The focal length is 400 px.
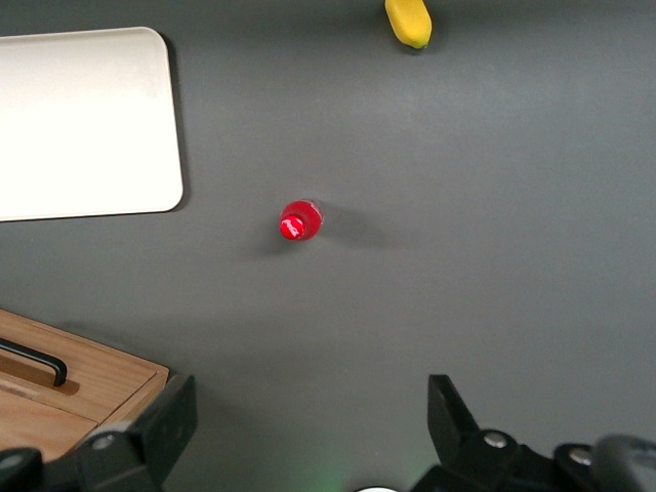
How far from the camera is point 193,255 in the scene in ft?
2.058

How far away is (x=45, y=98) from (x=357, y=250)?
0.529 meters

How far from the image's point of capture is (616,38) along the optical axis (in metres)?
0.564

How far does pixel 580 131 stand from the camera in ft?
1.919

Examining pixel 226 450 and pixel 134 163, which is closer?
pixel 134 163

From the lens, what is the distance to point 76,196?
618 mm

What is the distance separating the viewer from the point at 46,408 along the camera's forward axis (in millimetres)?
492

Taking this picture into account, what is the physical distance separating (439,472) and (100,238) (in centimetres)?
67.8

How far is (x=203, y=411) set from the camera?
66.7 cm

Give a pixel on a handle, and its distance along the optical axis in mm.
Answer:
(41, 357), 543 mm

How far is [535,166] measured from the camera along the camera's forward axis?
59.4 centimetres

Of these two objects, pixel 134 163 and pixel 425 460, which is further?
pixel 425 460

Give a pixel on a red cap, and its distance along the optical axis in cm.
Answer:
[300, 221], 45.3 cm

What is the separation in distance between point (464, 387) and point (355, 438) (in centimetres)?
20.3

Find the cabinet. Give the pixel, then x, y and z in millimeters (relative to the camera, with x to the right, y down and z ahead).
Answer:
(73, 384), at (-364, 194, 548)

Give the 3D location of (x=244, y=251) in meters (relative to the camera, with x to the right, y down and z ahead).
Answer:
(-0.139, 0.008, 0.624)

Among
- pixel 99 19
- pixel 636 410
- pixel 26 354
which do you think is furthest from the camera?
pixel 636 410

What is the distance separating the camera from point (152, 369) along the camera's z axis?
0.645 meters

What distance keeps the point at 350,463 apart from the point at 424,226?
42.6cm

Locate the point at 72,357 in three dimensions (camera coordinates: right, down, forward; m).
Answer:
(-0.402, 0.171, 0.603)
